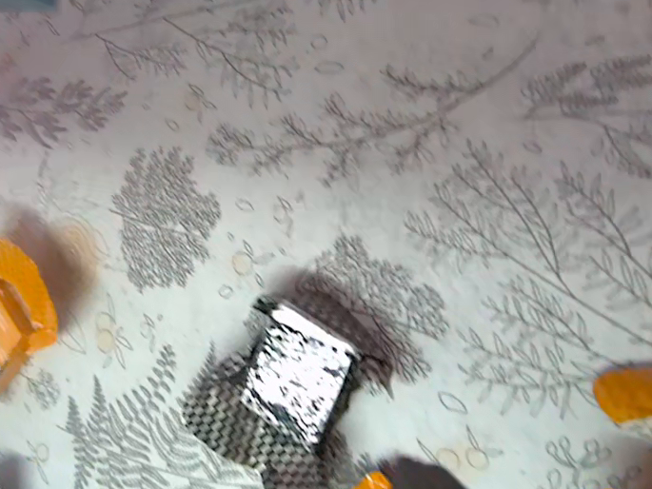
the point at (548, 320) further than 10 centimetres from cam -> yep
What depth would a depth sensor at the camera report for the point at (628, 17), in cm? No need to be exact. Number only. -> 23
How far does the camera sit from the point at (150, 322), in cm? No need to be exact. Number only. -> 29
